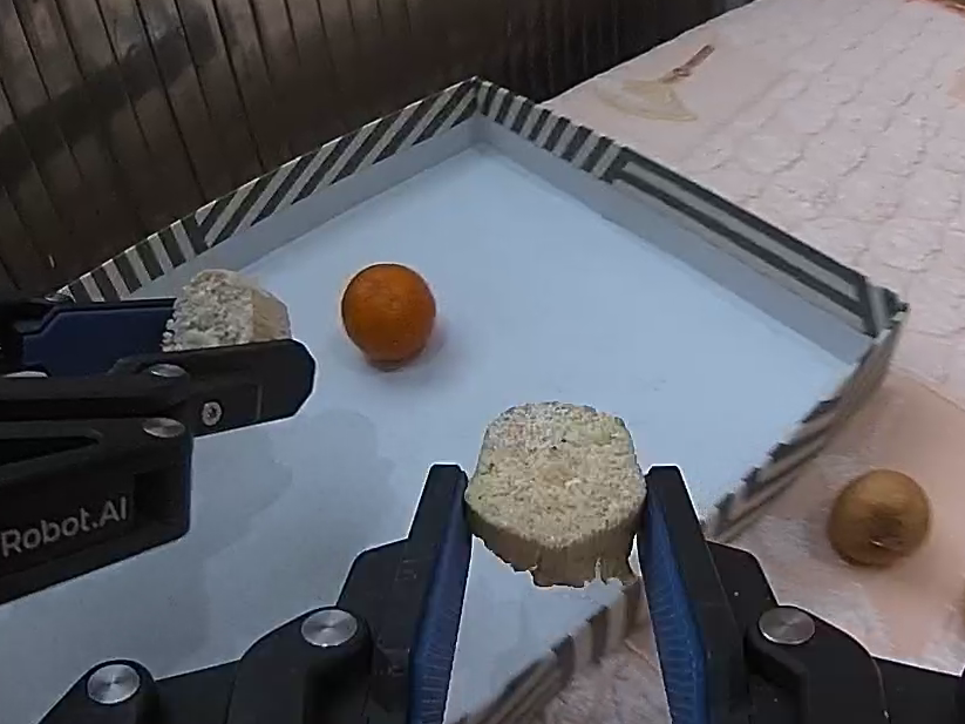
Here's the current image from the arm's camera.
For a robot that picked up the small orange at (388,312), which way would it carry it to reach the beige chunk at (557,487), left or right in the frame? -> right
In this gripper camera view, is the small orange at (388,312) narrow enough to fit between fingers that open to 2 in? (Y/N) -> Y
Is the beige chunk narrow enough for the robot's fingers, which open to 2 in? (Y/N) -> Y
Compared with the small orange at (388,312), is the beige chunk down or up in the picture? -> down
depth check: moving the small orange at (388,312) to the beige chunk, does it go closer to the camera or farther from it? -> closer
